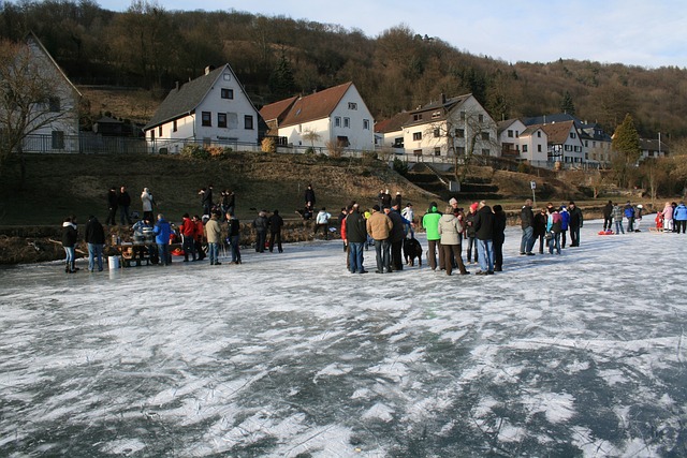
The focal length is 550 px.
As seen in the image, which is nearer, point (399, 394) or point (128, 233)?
point (399, 394)

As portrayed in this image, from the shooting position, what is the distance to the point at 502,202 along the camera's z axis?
3972 centimetres

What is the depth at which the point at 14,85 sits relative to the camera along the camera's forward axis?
26.1m

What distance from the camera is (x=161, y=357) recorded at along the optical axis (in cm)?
662

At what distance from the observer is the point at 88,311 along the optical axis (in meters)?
9.49

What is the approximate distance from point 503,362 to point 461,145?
61.3m

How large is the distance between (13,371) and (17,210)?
67.7 ft

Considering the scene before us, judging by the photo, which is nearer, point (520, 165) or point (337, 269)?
point (337, 269)

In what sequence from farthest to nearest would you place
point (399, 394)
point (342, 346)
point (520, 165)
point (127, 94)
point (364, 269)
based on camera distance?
point (127, 94) → point (520, 165) → point (364, 269) → point (342, 346) → point (399, 394)

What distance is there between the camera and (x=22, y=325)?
852 centimetres

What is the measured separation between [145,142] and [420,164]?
22.9m

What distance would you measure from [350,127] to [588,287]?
48262mm

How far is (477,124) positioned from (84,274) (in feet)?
147

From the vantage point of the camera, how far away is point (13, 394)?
5492 mm

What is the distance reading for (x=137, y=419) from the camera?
4789mm

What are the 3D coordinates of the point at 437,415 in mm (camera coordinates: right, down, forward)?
(810, 1611, 4734)

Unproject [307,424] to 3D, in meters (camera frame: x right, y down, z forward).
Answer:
(-0.30, 1.63, 4.59)

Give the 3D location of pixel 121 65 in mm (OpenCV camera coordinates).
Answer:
(-31127, -22912, 77062)

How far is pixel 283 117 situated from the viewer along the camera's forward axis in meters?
63.9

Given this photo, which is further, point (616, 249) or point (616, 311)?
point (616, 249)

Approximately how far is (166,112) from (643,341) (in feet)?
161

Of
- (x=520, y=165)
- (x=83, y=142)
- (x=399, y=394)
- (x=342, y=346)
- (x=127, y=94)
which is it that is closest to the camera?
(x=399, y=394)

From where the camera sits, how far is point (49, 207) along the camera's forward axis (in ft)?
82.0
